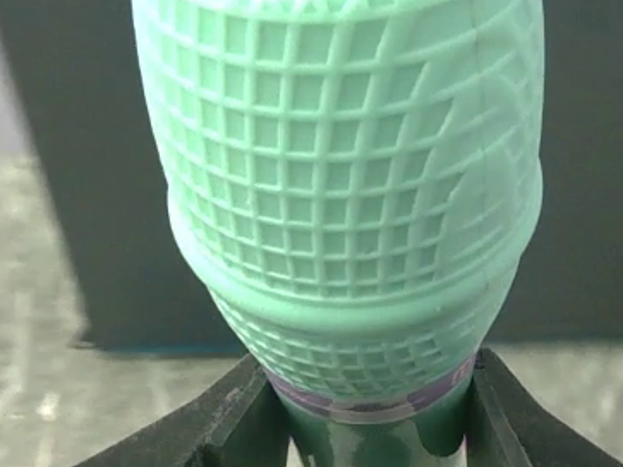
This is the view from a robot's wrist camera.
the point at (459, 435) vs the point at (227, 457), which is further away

The point at (459, 435)

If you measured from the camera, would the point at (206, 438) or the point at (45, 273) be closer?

The point at (206, 438)

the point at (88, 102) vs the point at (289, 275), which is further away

The point at (88, 102)

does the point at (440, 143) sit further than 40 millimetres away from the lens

Yep

